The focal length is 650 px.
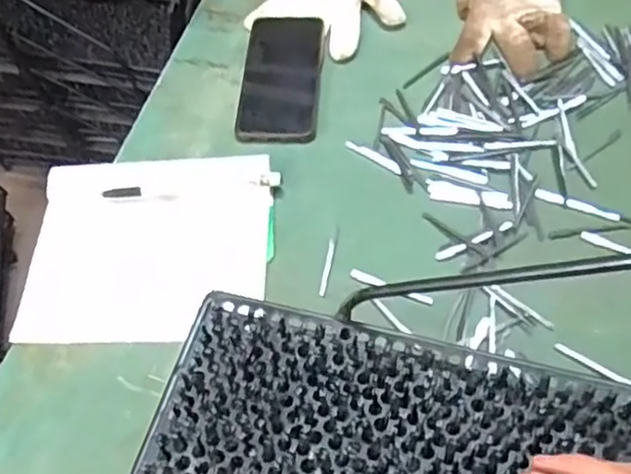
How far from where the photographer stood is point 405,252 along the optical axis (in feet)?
1.756

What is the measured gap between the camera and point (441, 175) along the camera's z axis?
577mm

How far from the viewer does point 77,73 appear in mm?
1136

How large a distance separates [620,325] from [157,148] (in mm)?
423

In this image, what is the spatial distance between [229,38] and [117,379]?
385mm

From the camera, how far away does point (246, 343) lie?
42.1cm

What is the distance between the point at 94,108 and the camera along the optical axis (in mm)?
1215

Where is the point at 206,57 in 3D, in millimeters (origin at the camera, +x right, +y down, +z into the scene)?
(-115, -188, 684)

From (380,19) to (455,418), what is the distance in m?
0.460

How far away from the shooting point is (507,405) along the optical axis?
15.11 inches

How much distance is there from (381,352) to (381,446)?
0.193ft

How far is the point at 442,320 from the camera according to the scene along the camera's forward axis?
49.6 cm

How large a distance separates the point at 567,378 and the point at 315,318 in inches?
6.23

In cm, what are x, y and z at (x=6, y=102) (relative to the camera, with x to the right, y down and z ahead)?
(-60.6, -26.4, 128.2)

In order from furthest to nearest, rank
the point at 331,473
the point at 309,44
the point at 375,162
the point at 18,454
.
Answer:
the point at 309,44 > the point at 375,162 > the point at 18,454 > the point at 331,473

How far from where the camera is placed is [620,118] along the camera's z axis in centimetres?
60.8

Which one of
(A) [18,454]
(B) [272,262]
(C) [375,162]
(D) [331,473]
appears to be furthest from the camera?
(C) [375,162]

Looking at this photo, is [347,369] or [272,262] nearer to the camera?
[347,369]

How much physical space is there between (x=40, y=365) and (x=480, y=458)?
332mm

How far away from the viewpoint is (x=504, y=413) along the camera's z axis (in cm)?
38.2

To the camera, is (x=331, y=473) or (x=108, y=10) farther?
(x=108, y=10)

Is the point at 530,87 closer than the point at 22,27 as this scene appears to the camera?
Yes

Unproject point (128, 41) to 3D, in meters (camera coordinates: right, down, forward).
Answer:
(-0.324, -0.338, 1.129)
